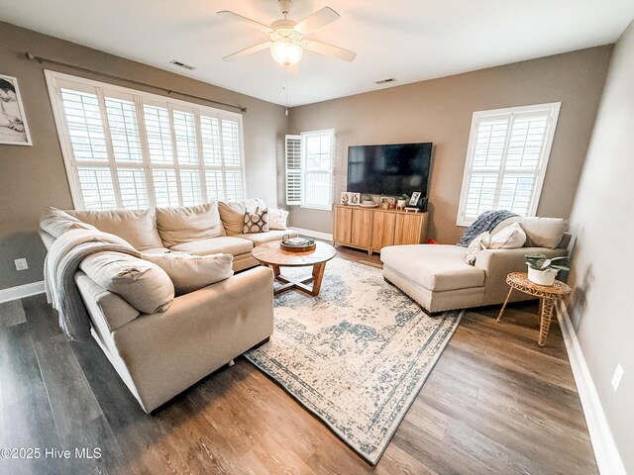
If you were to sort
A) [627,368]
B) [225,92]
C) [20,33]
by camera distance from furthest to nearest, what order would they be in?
1. [225,92]
2. [20,33]
3. [627,368]

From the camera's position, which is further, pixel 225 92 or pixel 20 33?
pixel 225 92

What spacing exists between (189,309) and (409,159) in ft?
11.7

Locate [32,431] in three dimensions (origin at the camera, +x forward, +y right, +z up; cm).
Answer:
(126, -146, -99)

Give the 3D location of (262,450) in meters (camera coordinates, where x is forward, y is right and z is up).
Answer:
(1.19, -0.26, -1.03)

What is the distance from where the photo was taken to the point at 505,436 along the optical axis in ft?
4.17

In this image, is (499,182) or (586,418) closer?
(586,418)

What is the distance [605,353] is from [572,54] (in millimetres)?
3058

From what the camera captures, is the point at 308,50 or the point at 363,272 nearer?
the point at 308,50

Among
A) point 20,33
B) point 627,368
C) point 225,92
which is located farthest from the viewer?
point 225,92

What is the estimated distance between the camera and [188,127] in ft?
12.0

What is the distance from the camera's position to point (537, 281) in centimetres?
200

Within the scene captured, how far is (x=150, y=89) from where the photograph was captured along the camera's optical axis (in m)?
3.22

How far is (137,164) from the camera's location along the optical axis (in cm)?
324

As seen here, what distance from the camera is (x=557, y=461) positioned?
116 cm

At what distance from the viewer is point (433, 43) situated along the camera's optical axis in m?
2.50

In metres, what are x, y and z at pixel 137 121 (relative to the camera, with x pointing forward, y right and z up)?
(3.16, -2.30, 1.49)

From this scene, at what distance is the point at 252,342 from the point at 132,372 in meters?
0.72

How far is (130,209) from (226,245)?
4.26 ft

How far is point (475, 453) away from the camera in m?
1.19

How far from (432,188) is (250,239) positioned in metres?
2.79

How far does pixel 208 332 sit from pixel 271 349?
1.90 ft

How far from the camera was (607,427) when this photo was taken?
1210 mm
